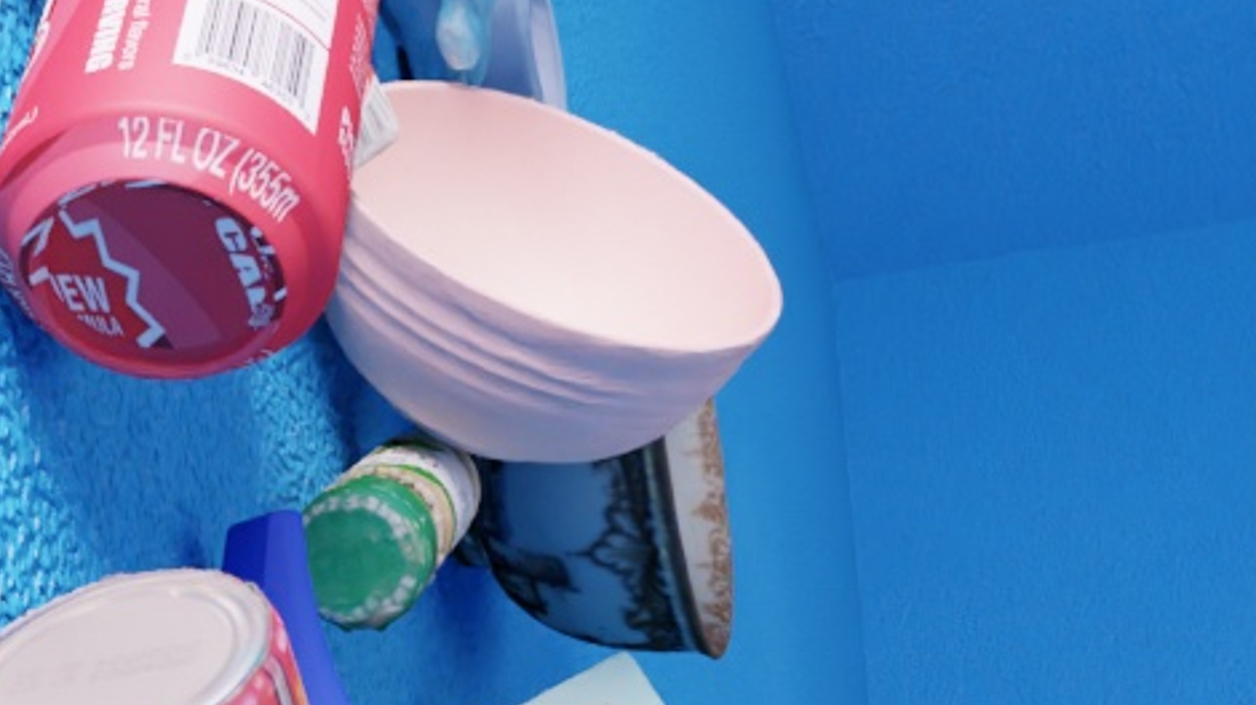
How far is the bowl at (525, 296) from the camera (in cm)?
77.1
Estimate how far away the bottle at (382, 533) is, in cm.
73.4
